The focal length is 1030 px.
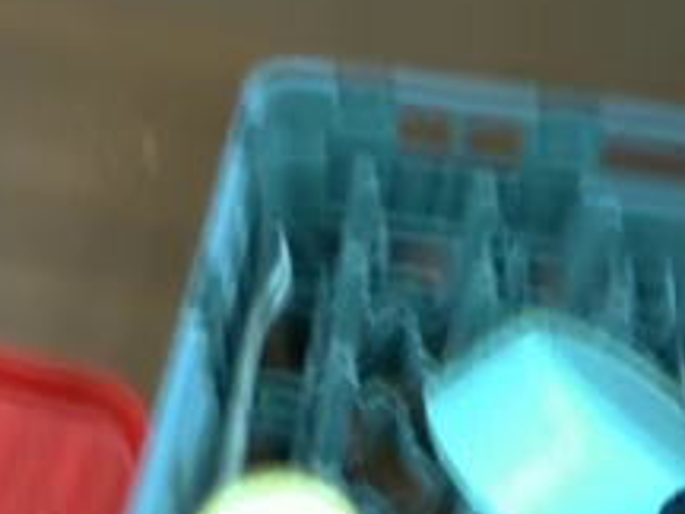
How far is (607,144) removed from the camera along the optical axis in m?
0.511

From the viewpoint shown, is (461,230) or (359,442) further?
(461,230)

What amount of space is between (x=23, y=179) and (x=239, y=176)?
184 millimetres

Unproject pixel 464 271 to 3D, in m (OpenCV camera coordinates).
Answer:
(0.056, 0.006, 0.514)

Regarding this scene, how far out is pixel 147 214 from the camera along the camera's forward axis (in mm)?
569

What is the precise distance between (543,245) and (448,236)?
4.7 cm

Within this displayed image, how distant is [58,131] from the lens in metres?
0.607

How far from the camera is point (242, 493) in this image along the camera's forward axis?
0.349m

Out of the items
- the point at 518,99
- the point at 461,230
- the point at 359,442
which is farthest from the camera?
the point at 461,230

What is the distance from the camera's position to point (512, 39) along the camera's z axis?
673mm

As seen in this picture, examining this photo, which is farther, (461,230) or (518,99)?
(461,230)

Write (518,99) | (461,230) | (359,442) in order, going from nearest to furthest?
1. (359,442)
2. (518,99)
3. (461,230)

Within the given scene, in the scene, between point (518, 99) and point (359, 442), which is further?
point (518, 99)

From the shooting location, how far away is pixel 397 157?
0.526m

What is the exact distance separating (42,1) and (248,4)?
15.1cm

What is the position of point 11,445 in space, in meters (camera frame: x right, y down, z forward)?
(-0.150, 0.086, 0.457)

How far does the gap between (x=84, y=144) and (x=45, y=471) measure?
0.224 meters

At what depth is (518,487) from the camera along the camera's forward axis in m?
0.360

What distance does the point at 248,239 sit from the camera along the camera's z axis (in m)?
0.488

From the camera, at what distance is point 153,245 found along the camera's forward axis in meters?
0.553

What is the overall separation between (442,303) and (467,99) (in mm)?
99

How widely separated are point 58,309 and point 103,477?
103 millimetres

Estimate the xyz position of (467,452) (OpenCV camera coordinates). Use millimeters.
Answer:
(41, 66, 373)
